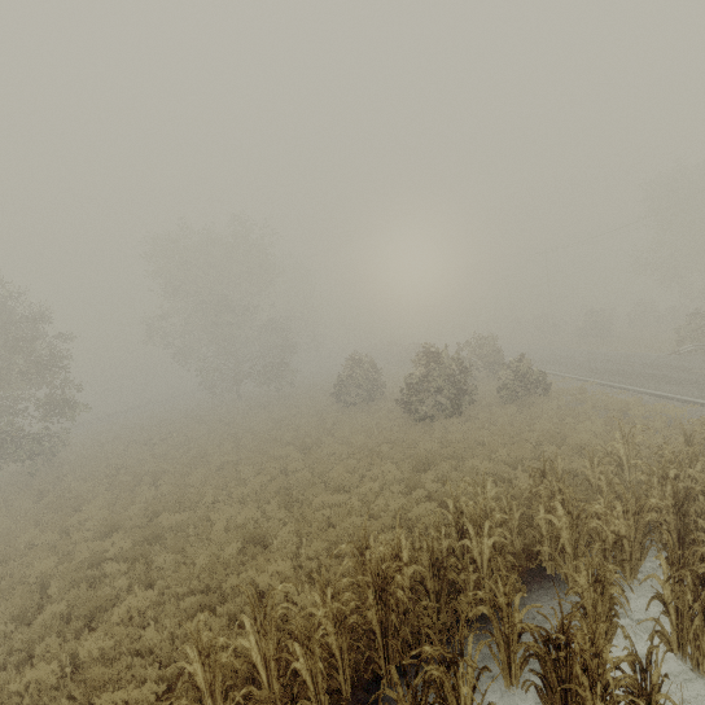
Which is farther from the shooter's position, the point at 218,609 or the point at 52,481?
the point at 52,481

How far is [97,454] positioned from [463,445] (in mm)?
23178

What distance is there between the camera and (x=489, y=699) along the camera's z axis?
540 cm

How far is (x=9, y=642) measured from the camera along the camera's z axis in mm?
8132

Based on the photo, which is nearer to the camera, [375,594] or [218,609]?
[375,594]

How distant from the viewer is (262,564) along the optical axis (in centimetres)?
872

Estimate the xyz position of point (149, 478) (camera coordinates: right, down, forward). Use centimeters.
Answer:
(-877, 555, 1824)

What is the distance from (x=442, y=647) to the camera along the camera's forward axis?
4.42m

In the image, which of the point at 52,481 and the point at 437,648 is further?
the point at 52,481

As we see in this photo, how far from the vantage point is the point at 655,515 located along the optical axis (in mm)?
6694

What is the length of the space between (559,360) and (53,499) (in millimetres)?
32294

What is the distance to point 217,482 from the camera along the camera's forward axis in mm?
16116

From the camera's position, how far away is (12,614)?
9.05 metres

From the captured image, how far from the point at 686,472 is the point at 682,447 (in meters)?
2.52

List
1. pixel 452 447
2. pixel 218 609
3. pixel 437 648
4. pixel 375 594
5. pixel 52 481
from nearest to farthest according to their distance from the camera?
1. pixel 437 648
2. pixel 375 594
3. pixel 218 609
4. pixel 452 447
5. pixel 52 481

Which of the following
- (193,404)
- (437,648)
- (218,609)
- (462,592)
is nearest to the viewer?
(437,648)

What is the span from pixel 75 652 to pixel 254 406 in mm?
29574
